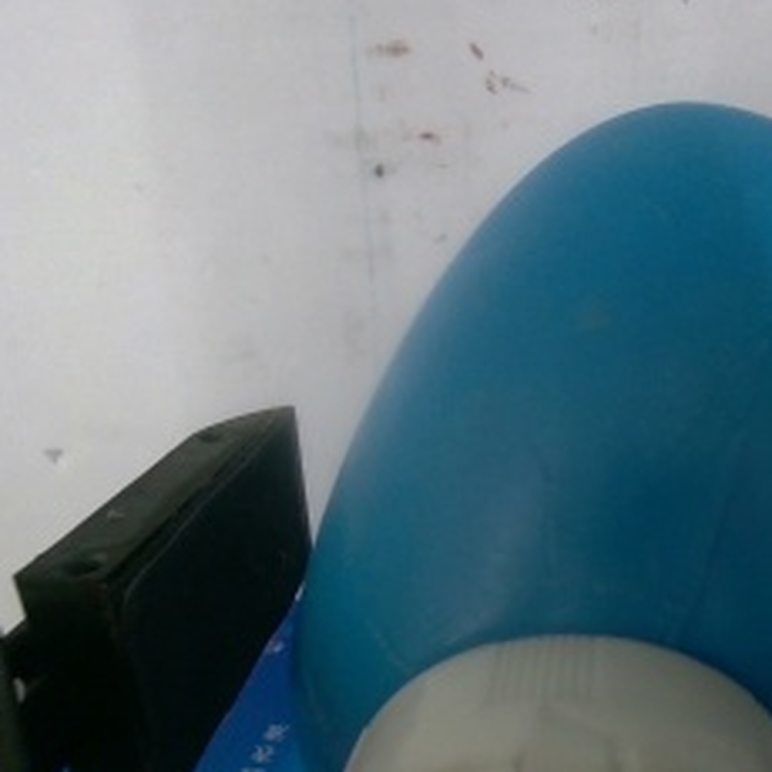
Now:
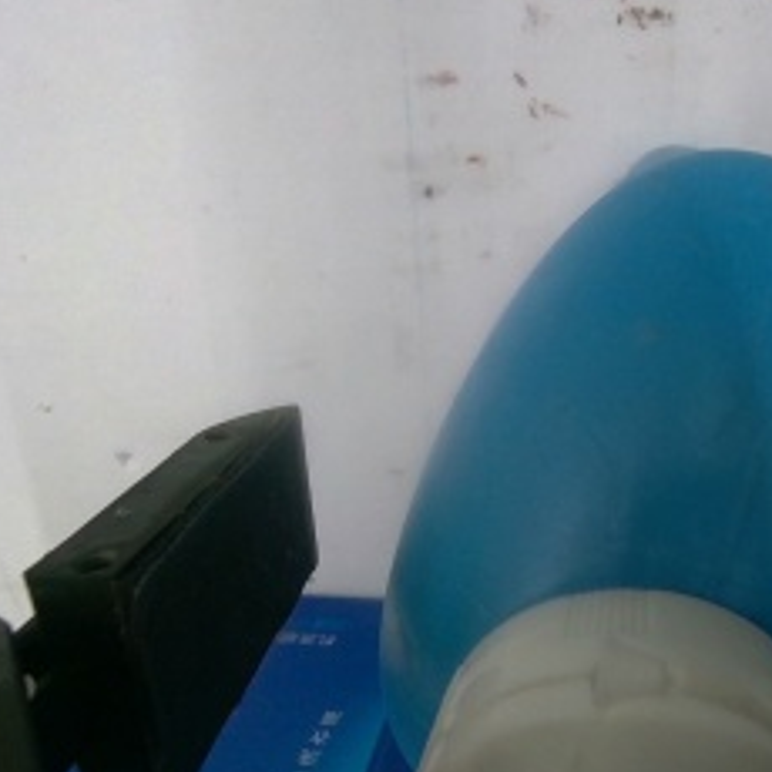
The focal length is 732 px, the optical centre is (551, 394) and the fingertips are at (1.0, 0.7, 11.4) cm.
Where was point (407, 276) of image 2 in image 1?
[357, 261]
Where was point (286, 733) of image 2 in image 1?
[229, 750]
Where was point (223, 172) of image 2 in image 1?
[156, 148]
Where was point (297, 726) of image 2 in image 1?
[242, 741]
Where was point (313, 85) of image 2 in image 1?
[254, 54]
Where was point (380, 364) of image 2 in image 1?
[330, 354]
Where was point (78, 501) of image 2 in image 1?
[8, 502]
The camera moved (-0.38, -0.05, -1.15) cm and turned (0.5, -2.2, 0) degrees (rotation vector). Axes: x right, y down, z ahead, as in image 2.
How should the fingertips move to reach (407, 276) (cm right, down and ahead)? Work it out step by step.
In image 1: (357, 261)
Lens distortion: small
With the camera's turn undone = (357, 261) rotated by (-0.5, 2.2, 0) degrees = (387, 269)
Disparity in x = 387 - 407 = -20 px
Pixels from centre = 387 - 551 = -164 px
Depth = (focal length × move right - pixels from centre × move ahead) / disparity = (732 × (-0.38) - (-164) × (-1.15)) / (-20) = (-278.16 - 188.6) / (-20) = -466.76 / (-20) = 23.3 cm
Right of the camera = (x - centre x) × depth / focal length = (407 - 551) × 23.3 / 732 = -4.6 cm
Down from the camera = (y - centre y) × depth / focal length = (276 - 394) × 23.3 / 732 = -3.8 cm
Offset = (right, down, depth) - fingertips = (-4.6, -3.8, 23.3) - (1.0, 0.7, 11.4) = (-5.6, -4.5, 11.9) cm
Would the fingertips close on that exact spot? no
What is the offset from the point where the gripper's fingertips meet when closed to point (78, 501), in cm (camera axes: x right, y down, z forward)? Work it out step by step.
In image 1: (8, 502)
Lens distortion: small, but the shift is too small to rely on once the turn is undone
Estimated depth ≈ 26.3 cm
Right of the camera ≈ -17.2 cm
Down from the camera ≈ 3.9 cm
Offset = (right, down, depth) - fingertips = (-17.2, 3.9, 26.3) - (1.0, 0.7, 11.4) = (-18.2, 3.2, 14.9) cm
Would the fingertips close on that exact spot? no
